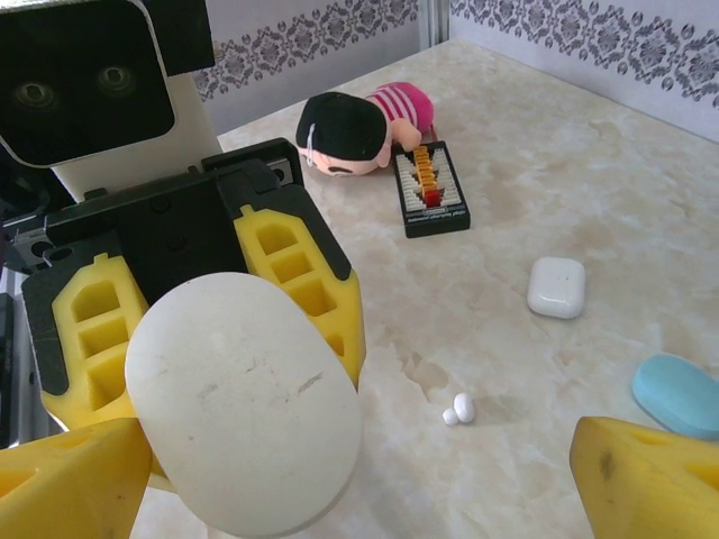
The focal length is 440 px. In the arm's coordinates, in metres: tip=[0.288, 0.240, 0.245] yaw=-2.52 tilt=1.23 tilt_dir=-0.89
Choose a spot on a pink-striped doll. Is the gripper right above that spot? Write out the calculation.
Pink-striped doll: at (348, 134)
Spot straight below the gripper: (362, 441)
Error right in the image ≈ -0.033 m
Error up in the image ≈ 0.400 m
Image right, in the arm's axes = (cos(yaw), sin(yaw)) = (cos(-2.52), sin(-2.52)) = (-0.813, -0.582)
Image up, in the arm's axes = (-sin(yaw), cos(yaw)) = (0.582, -0.813)
Move = error right * image right + error up * image up = -0.033 * (-0.813, -0.582) + 0.400 * (0.582, -0.813) = (0.260, -0.306) m
Target = tip + move = (0.288, 0.240) + (0.260, -0.306) = (0.548, -0.066) m
Length of the move = sqrt(0.260^2 + (-0.306)^2) = 0.402 m
Lined up (within 0.02 m)? 0.402 >= 0.02, so no
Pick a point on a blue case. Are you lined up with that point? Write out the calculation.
Blue case: at (675, 392)
Spot straight below the gripper: (362, 441)
Error right in the image ≈ 0.180 m
Error up in the image ≈ 0.106 m
Image right, in the arm's axes = (cos(yaw), sin(yaw)) = (cos(-2.52), sin(-2.52)) = (-0.813, -0.582)
Image up, in the arm's axes = (-sin(yaw), cos(yaw)) = (0.582, -0.813)
Move = error right * image right + error up * image up = 0.180 * (-0.813, -0.582) + 0.106 * (0.582, -0.813) = (-0.085, -0.191) m
Target = tip + move = (0.288, 0.240) + (-0.085, -0.191) = (0.203, 0.049) m
Length of the move = sqrt((-0.085)^2 + (-0.191)^2) = 0.209 m
Lined up (within 0.02 m)? 0.209 >= 0.02, so no
